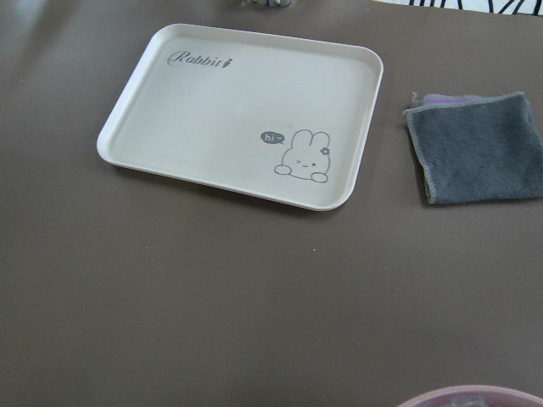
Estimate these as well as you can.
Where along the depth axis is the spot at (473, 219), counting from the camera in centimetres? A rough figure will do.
~39 cm.
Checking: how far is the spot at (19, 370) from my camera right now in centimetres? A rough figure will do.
~38 cm.
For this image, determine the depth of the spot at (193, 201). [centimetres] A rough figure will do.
~43 cm.
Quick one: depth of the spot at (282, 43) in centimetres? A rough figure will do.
~51 cm.
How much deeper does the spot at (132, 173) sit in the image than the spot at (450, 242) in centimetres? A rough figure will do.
~8 cm.
